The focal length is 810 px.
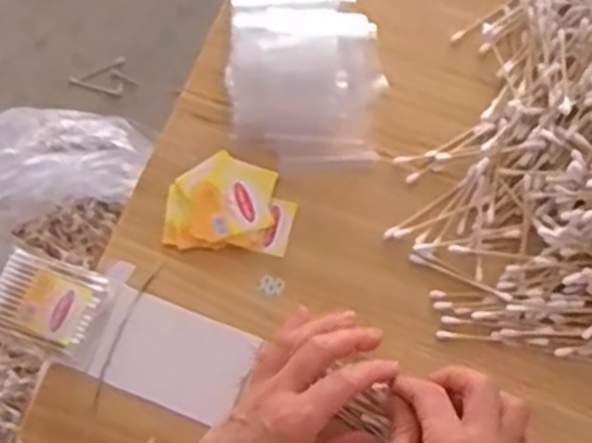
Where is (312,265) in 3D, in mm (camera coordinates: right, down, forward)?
(11, 29, 525)

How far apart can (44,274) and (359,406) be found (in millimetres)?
219

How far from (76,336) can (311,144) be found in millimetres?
194

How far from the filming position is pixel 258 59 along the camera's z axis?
530 mm

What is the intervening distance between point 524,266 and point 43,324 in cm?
30.7

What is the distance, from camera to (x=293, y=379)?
0.461 m

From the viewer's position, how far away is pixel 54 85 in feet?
3.773

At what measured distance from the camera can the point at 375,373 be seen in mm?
468

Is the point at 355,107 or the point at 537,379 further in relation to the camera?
the point at 355,107

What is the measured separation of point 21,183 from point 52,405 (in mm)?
420

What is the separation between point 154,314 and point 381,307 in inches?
5.74

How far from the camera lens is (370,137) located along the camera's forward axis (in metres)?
0.539

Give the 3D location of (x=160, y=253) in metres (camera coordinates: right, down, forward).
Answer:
(-0.088, 0.021, 0.535)

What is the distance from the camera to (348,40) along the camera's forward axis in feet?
1.758

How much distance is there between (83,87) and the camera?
113.7cm

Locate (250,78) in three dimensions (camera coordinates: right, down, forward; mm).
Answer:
(-28, -91, 534)

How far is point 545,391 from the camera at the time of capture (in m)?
0.488

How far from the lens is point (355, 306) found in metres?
0.514

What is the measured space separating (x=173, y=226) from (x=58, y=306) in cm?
8.8
